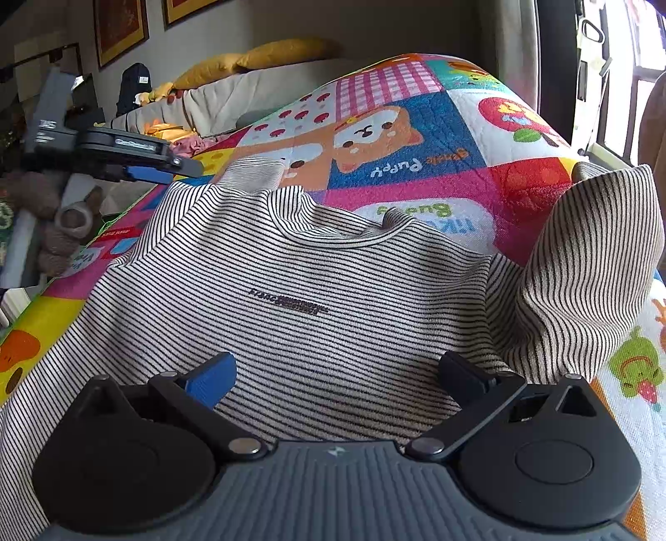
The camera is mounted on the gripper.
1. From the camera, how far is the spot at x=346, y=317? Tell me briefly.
About 17.9 cm.
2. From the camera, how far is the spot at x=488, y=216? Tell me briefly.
About 26.4 cm.
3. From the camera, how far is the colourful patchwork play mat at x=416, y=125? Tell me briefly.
About 37.7 cm.
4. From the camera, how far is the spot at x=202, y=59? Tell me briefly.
About 128.7 cm.
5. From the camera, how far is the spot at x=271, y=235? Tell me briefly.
About 22.8 cm.
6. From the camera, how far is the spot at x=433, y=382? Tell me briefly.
About 13.9 cm.
